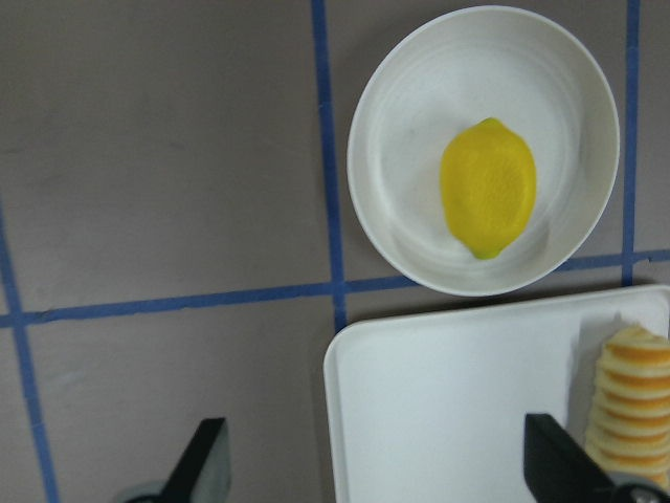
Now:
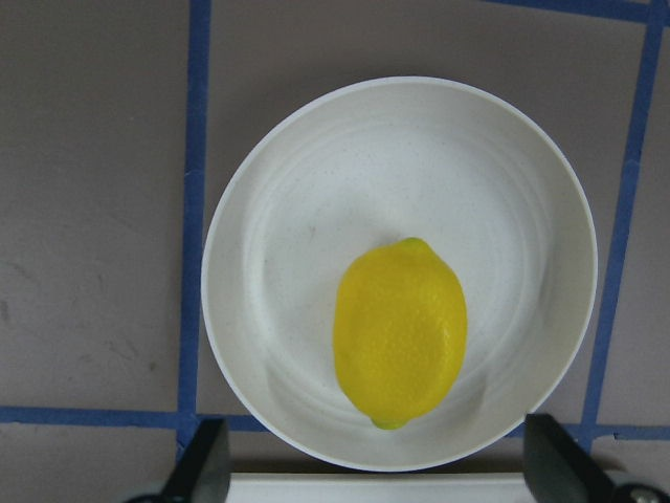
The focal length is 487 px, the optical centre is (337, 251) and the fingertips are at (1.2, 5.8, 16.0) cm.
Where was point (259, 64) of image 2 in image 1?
[361, 19]
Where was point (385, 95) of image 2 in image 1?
[453, 25]
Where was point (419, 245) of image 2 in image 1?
[494, 122]
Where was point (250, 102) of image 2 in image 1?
[358, 47]
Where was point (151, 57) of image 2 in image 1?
[287, 26]
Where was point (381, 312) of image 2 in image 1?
[479, 164]
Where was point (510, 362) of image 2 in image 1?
[564, 209]
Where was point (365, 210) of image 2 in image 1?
[447, 111]
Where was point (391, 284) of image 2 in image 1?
[482, 146]
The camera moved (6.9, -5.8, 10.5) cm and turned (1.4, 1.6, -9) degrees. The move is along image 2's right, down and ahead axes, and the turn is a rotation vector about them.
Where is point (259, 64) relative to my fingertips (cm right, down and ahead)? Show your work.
In image 1: (361, 19)
Lens distortion: small
Corrected for the turn = (361, 19) rotated by (-1.4, -1.6, 9) degrees = (382, 39)
Shift in x = 382 - 259 = 123 px
Pixels from centre = 382 - 337 = 45 px
Depth = (focal length · move right - pixels from centre · move ahead) / shift = (487 · 6.9 - 45 · 10.5) / 123 = (3360.3 - 472.5) / 123 = 2887.8 / 123 = 23.5 cm
Right of the camera = (x - centre x) · depth / focal length = (259 - 337) · 23.5 / 487 = -3.8 cm
Down from the camera = (y - centre y) · depth / focal length = (64 - 251) · 23.5 / 487 = -9.0 cm
Offset = (right, down, depth) - fingertips = (-3.8, -9.0, 23.5) - (1.2, 5.8, 16.0) = (-5.0, -14.8, 7.5) cm
Between the fingers? no
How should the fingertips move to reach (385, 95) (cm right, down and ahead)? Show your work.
In image 1: (453, 25)
Lens distortion: small
Corrected for the turn = (453, 25) rotated by (-1.4, -1.6, 9) degrees = (470, 60)
Shift in x = 470 - 385 = 85 px
Pixels from centre = 470 - 337 = 133 px
Depth = (focal length · move right - pixels from centre · move ahead) / shift = (487 · 6.9 - 133 · 10.5) / 85 = (3360.3 - 1396.5) / 85 = 1963.8 / 85 = 23.1 cm
Right of the camera = (x - centre x) · depth / focal length = (385 - 337) · 23.1 / 487 = 2.3 cm
Down from the camera = (y - centre y) · depth / focal length = (95 - 251) · 23.1 / 487 = -7.4 cm
Offset = (right, down, depth) - fingertips = (2.3, -7.4, 23.1) - (1.2, 5.8, 16.0) = (1.1, -13.2, 7.1) cm
Between the fingers? no
